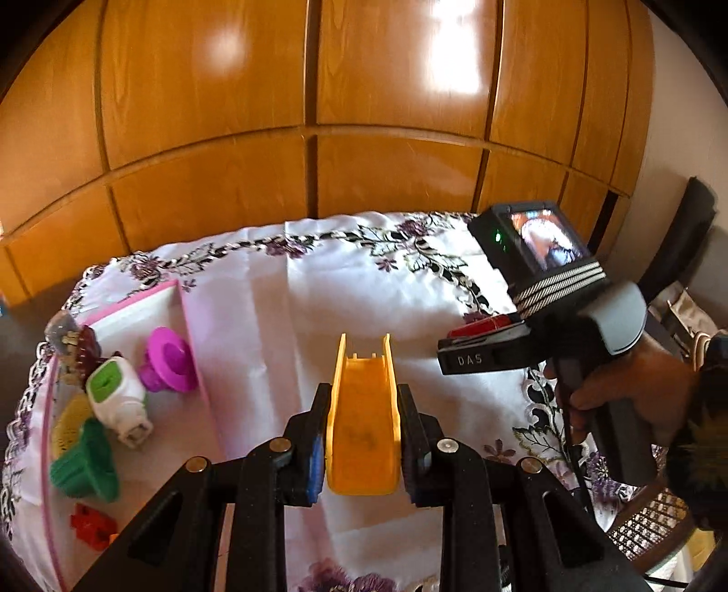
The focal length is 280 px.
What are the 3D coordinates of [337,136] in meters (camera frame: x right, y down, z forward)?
(-0.043, -0.319, 0.415)

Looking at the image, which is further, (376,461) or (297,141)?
(297,141)

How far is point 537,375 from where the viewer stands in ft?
0.777

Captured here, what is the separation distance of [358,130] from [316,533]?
547mm

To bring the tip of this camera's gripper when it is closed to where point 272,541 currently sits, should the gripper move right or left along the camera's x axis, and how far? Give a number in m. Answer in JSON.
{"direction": "left", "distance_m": 0.018}

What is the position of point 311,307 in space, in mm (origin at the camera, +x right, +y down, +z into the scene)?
(-53, -11, 292)

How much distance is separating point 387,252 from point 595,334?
0.315 m

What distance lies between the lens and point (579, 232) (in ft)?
2.681

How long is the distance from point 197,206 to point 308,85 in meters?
0.284

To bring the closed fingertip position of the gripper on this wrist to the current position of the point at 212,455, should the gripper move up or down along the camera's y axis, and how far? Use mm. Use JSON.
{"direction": "down", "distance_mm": 62}

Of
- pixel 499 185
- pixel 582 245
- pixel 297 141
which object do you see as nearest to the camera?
pixel 582 245

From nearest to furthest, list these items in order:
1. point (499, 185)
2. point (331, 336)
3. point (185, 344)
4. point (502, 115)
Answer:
point (185, 344), point (331, 336), point (502, 115), point (499, 185)

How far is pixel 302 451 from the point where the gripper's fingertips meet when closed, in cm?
6.0

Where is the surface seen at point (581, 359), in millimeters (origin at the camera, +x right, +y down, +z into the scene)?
(111, 21, 108)

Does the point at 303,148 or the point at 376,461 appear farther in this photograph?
the point at 303,148

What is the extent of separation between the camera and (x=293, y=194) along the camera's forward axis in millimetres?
465

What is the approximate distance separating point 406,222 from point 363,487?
1.467ft

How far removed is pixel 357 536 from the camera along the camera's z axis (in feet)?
0.440

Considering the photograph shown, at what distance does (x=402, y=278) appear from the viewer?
13.61 inches

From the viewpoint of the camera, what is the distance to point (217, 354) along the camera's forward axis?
0.233m

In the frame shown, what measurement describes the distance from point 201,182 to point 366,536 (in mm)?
526

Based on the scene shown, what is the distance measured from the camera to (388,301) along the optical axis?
31.0 cm

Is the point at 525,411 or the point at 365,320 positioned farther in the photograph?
the point at 365,320

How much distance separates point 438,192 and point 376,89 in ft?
0.869

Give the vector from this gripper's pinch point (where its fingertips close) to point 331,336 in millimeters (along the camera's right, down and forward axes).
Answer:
(-28, -18, 135)

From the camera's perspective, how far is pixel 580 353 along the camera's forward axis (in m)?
0.108

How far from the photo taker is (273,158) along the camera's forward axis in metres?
0.407
